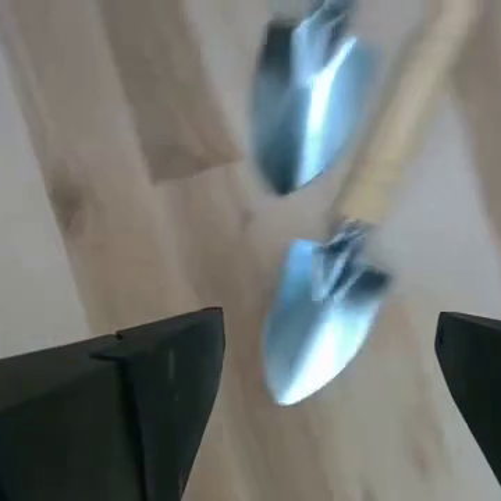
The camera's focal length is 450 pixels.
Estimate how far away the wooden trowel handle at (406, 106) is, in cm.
19.3
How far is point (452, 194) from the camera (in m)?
0.192
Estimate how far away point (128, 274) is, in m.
0.192
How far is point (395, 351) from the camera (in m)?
0.195
